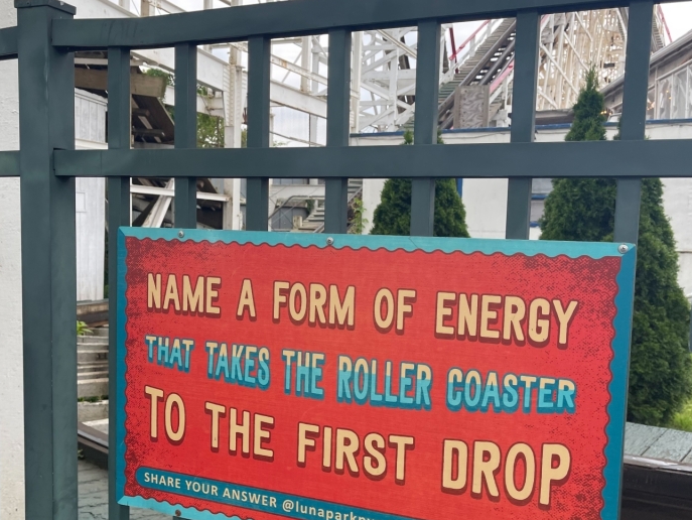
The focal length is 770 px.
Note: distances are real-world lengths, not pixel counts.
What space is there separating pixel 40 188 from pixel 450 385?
0.85 meters

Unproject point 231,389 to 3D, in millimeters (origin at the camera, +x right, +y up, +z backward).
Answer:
(-195, -220, -1285)

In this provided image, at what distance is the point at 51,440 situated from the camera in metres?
1.42

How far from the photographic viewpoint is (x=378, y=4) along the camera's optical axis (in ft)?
3.90

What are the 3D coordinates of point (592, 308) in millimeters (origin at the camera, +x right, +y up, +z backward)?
(327, -66, -1051)

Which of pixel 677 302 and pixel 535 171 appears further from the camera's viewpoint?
pixel 677 302

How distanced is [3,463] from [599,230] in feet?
15.7

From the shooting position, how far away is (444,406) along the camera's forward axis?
3.70ft

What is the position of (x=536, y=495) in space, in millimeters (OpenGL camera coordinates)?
(265, -328, -1078)

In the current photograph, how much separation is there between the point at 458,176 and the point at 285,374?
0.42m

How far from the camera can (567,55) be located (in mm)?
19030

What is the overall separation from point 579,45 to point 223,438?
2048cm

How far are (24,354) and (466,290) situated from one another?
87 cm

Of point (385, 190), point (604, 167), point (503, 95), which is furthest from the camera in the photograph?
point (503, 95)

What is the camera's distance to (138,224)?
32.7 ft

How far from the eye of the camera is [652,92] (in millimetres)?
14681

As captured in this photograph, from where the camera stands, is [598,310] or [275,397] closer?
[598,310]

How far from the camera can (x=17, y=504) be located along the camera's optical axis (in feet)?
8.70

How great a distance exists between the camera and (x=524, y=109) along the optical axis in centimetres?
111

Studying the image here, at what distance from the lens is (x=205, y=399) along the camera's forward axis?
131 centimetres

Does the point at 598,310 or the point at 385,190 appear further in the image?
the point at 385,190

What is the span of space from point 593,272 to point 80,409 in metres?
4.53

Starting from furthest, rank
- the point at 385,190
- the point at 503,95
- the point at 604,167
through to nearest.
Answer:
1. the point at 503,95
2. the point at 385,190
3. the point at 604,167
